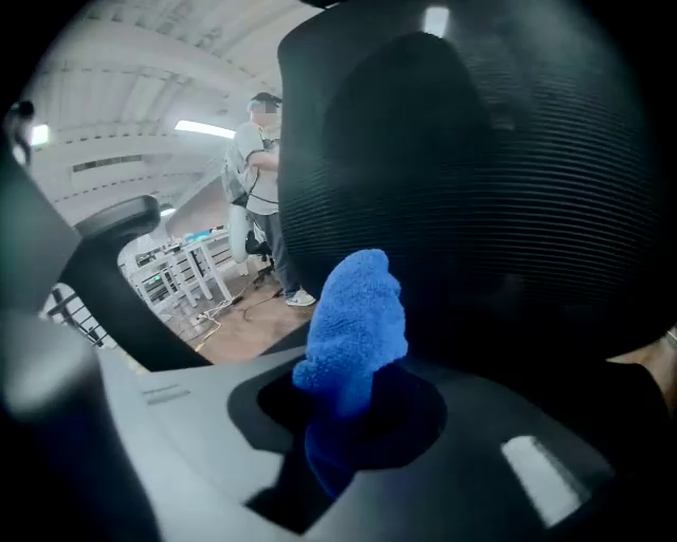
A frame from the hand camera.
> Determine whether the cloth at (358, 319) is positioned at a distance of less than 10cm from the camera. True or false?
True
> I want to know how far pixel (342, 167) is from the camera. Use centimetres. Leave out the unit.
10.7
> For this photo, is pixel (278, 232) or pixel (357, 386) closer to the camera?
pixel (357, 386)
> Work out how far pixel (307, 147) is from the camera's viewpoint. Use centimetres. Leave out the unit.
12.0
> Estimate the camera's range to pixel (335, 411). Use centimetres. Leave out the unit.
6.6
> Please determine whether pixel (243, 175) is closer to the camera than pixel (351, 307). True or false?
False
